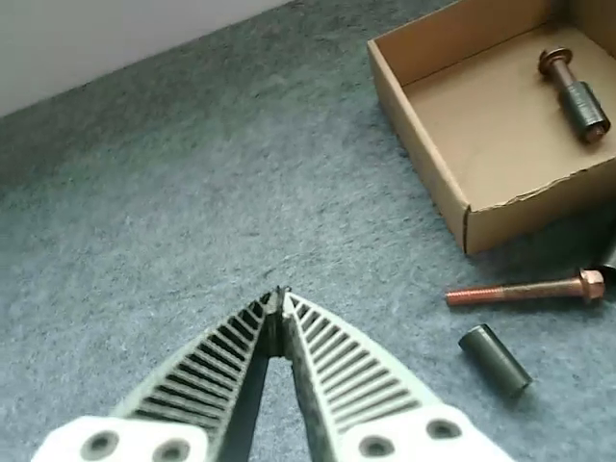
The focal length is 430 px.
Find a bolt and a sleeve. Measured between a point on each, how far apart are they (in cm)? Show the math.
Bolt: pixel (525, 290), depth ≈ 22.5 cm
Sleeve: pixel (493, 359), depth ≈ 21.0 cm
Difference across the image ≈ 3.9 cm
Depth difference = 22.5 - 21.0 = 1.5 cm
Distance = √(difference across the image² + depth difference²) = √(3.9² + 1.5²) = 4.2 cm
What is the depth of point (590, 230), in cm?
23.8
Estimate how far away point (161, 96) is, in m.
0.434
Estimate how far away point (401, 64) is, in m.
0.314
